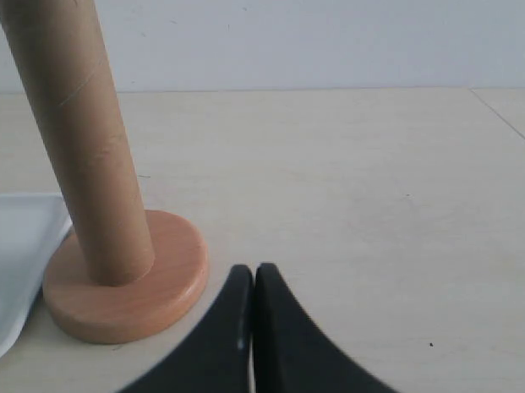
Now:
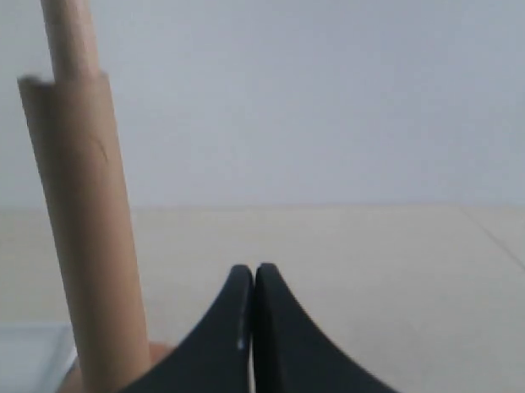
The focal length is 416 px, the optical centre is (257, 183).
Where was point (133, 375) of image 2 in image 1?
[128, 236]
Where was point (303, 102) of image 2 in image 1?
out of view
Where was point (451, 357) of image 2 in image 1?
[447, 229]
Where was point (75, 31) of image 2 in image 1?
out of view
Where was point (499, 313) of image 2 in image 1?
[500, 191]
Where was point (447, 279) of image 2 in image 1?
[451, 158]
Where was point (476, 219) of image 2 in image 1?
[488, 100]
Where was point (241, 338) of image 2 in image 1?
on the gripper
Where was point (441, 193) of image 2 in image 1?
[454, 73]
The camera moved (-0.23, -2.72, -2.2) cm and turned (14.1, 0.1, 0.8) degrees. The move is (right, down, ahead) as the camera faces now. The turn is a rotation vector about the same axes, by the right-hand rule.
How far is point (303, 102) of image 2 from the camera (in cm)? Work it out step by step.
Match in image 1: out of view, so can't triangulate
Depth ~ 61.6 cm
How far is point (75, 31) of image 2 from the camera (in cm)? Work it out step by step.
Match in image 1: out of view, so can't triangulate
Depth ~ 22.8 cm
